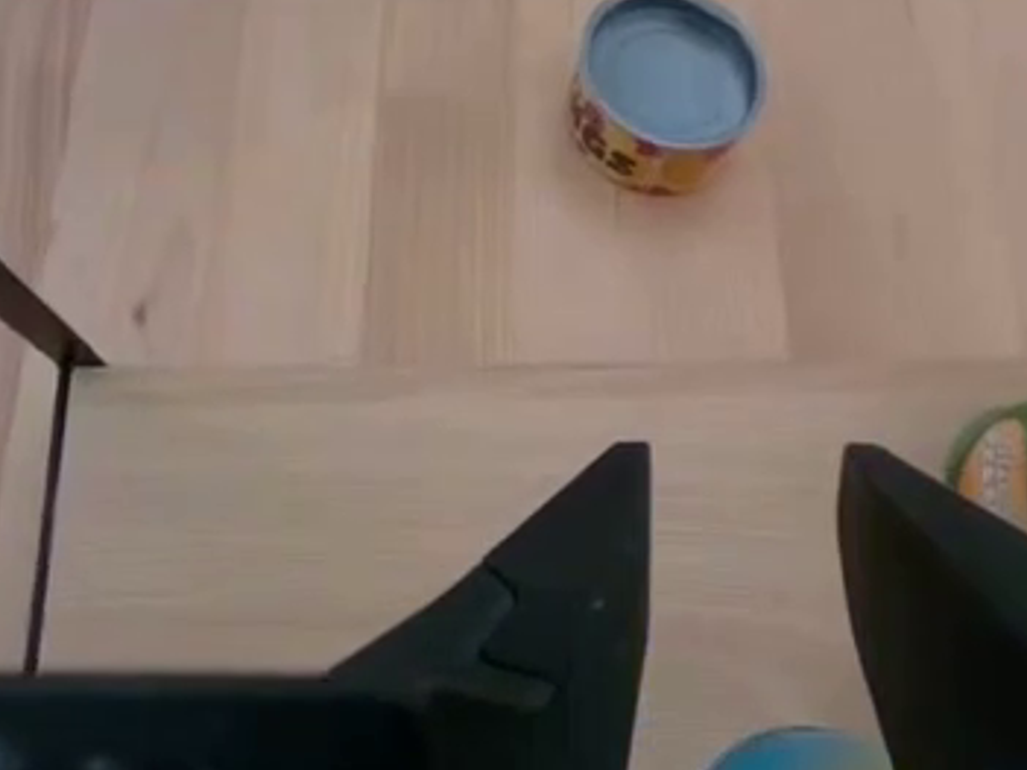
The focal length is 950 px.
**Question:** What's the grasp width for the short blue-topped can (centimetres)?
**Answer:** approx. 6.3 cm

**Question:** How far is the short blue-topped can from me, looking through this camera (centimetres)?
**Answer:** approx. 32.0 cm

